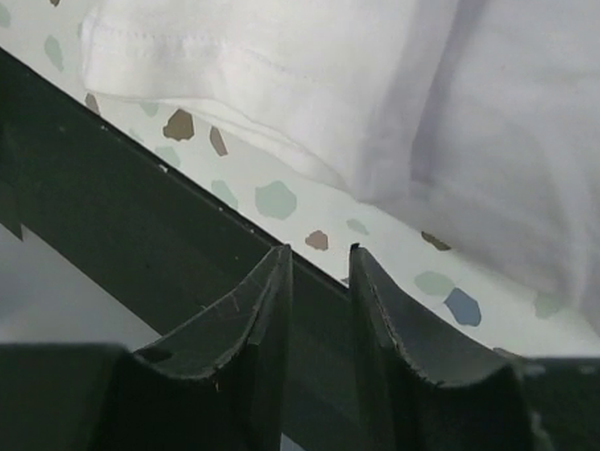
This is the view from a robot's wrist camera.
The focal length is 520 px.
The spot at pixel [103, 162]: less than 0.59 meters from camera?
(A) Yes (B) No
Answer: A
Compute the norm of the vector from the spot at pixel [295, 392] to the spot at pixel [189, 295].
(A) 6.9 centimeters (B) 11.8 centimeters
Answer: A
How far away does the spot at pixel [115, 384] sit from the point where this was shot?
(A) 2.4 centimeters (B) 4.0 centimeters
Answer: B
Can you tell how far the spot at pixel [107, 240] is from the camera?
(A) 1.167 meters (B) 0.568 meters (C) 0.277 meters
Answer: C
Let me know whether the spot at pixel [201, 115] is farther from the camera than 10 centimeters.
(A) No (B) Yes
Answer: B
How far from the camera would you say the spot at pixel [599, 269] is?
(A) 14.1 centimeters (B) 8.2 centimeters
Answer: A
